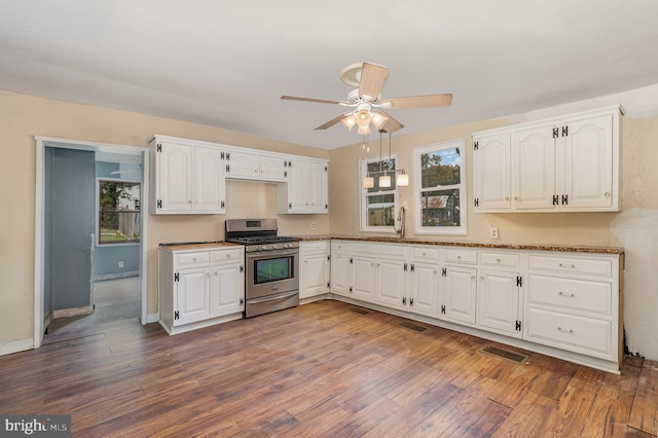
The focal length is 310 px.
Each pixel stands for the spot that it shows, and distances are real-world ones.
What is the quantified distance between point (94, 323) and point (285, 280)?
2407mm

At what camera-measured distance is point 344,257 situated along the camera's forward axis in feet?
15.8

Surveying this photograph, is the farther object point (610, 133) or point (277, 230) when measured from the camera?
point (277, 230)

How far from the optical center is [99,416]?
6.65ft

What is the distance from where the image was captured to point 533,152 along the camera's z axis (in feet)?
10.4

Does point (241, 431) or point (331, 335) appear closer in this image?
point (241, 431)

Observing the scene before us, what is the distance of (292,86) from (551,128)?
256 centimetres

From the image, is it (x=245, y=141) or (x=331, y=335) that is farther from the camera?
(x=245, y=141)

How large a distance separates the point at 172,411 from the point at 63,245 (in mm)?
3361

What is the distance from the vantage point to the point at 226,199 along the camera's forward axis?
4.48 metres

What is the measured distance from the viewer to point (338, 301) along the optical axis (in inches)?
194

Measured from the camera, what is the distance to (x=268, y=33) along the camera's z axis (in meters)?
2.07

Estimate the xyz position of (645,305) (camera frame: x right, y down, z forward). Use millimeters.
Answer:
(2951, 811, 2893)

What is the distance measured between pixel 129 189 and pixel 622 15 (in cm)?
782

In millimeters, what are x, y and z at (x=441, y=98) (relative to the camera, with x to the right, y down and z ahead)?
(770, -826, 2119)

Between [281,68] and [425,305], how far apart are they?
3.10 m

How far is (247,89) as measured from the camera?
2979 mm

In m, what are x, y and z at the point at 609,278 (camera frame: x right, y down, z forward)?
(2.41, 0.51, 2.66)

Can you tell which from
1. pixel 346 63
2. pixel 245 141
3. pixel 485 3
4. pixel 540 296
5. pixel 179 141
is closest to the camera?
pixel 485 3

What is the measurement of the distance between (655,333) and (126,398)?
450 cm

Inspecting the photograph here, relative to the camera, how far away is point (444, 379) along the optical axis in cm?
253

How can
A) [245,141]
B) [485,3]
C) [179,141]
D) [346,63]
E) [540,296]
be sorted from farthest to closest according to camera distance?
1. [245,141]
2. [179,141]
3. [540,296]
4. [346,63]
5. [485,3]

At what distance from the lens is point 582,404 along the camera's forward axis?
86.3 inches
